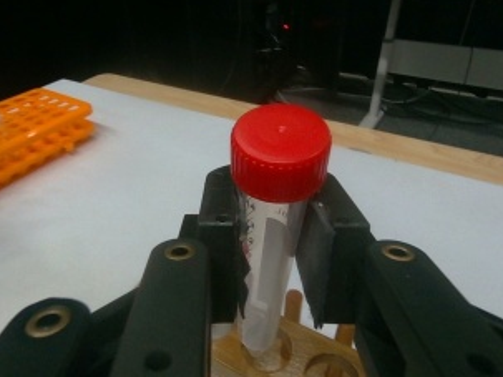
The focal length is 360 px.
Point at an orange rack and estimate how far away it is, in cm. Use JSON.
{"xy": [9, 138], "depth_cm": 40.1}
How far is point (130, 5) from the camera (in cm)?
159.5
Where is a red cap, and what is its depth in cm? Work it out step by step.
Position in the image: (279, 140)
Opposite edges: (231, 153), (329, 153)
Span in pixels = 329 - 231 = 98 px
True span: about 1.9 cm
Depth = focal length * true span / span in pixels = 360 * 1.9 / 98 = 7.0 cm
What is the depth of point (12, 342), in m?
0.051
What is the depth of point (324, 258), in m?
0.077
